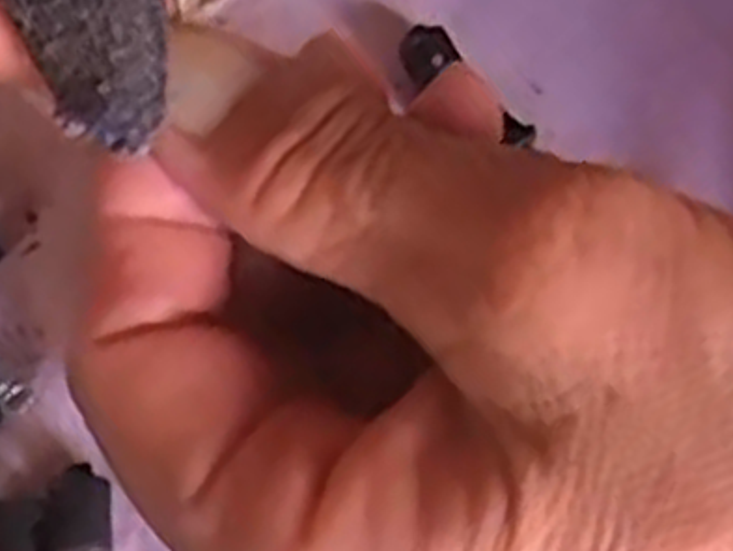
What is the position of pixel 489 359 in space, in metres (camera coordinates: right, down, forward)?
(0.013, 0.009, 0.150)

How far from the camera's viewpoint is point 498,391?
0.15 metres

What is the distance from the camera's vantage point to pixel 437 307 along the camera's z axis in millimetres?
154

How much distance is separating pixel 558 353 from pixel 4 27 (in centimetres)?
8.0

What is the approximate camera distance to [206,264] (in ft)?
0.58

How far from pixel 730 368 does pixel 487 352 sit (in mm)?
25

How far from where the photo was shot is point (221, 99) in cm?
17.2

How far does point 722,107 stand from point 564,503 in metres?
0.12

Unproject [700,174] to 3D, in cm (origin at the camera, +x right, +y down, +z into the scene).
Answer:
(5.8, -1.7, 24.3)

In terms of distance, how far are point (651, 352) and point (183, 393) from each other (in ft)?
0.18

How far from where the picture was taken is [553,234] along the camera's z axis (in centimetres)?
14.4

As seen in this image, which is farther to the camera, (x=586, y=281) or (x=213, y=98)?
(x=213, y=98)

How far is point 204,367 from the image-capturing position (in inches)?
6.54

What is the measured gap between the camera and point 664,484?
143 mm

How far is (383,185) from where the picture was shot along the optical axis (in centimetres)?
15.7

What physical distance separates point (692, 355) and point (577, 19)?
0.13 metres

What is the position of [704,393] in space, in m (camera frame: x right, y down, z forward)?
(0.034, 0.012, 0.141)

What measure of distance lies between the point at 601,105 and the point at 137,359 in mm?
117

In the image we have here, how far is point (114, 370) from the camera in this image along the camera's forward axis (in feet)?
0.55
